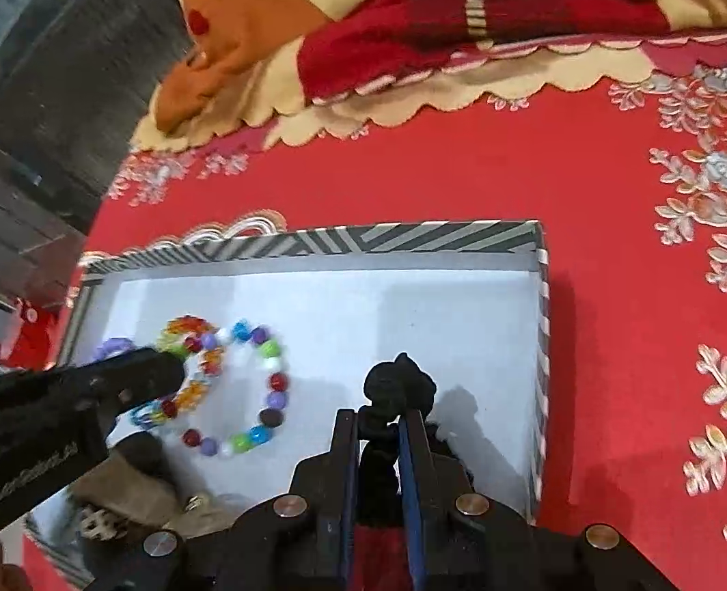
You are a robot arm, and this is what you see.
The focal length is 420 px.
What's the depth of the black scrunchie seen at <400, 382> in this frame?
124 millimeters
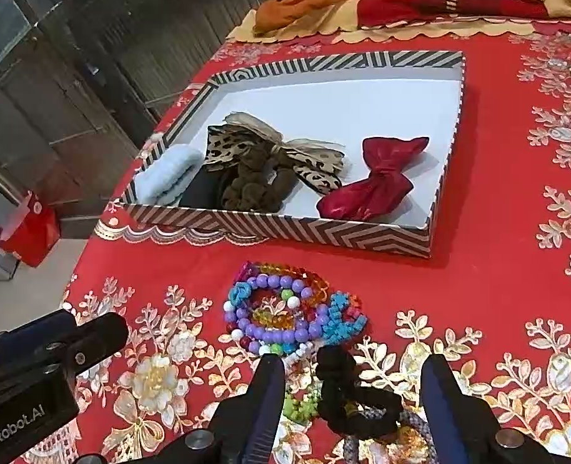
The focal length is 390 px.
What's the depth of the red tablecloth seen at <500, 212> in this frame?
256 millimeters
